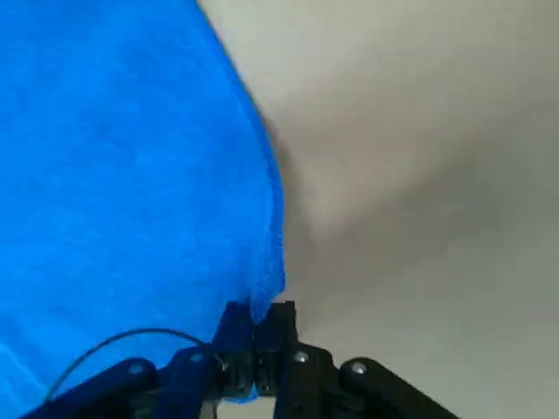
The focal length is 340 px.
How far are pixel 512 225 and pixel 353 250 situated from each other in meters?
0.087

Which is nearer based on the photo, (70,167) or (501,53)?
(501,53)

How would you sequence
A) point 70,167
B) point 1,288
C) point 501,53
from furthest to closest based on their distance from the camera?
point 1,288 → point 70,167 → point 501,53

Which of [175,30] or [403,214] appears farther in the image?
[403,214]

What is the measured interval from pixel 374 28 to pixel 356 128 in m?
0.045

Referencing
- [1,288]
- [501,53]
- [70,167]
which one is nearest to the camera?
[501,53]

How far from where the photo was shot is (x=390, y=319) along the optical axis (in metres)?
0.208

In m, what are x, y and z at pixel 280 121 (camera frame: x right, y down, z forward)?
(-0.001, -0.046, 0.169)

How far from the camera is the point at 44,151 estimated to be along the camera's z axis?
17.9 centimetres

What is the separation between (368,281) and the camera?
199mm

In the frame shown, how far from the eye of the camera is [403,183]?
0.177 m

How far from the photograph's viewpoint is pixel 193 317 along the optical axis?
0.208m

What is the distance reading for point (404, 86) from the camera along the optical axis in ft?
0.528

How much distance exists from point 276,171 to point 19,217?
0.152 metres

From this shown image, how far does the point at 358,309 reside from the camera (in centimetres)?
20.6

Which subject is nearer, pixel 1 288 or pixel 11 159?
pixel 11 159

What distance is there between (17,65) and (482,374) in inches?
12.63

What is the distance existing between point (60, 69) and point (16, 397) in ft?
0.769

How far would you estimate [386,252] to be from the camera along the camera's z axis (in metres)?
0.192

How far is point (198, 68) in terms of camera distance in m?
0.161

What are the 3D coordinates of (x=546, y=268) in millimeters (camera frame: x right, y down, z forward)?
(150, 32, 191)

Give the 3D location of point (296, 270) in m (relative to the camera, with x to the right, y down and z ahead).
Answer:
(0.008, 0.033, 0.198)

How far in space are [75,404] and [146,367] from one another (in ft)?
0.063
